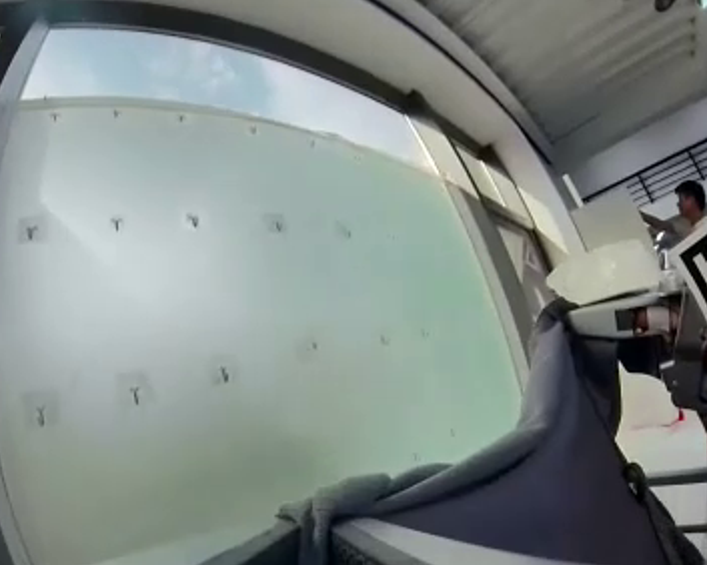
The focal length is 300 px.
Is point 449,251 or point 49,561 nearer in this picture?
point 49,561

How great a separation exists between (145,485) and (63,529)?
14.0cm

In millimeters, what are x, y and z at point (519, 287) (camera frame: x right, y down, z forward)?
(709, -6, 1266)

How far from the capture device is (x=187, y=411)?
387mm

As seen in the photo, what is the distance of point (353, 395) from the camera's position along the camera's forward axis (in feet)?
1.977

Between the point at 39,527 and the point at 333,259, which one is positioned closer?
the point at 39,527

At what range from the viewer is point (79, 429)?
0.911 ft

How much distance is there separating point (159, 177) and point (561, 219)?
2.234m

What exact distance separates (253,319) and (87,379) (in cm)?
30.0

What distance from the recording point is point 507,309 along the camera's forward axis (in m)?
1.276

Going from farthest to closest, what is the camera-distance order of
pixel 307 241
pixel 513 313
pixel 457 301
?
pixel 513 313, pixel 457 301, pixel 307 241

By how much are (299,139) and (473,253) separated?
0.849 metres

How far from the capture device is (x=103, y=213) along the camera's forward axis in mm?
445

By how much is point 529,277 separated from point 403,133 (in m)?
1.193

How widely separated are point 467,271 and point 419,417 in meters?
0.695

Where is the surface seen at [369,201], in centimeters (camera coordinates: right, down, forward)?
(5.1, -24.9, 95.8)

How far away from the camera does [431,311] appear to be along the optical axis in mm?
921

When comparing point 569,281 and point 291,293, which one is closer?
point 291,293

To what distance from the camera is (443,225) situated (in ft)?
4.049

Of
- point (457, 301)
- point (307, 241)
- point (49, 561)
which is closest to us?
point (49, 561)

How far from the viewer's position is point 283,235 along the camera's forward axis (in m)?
0.676

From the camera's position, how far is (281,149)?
0.818 m

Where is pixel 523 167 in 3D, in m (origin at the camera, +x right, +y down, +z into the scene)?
(1.190, -0.849, 2.092)
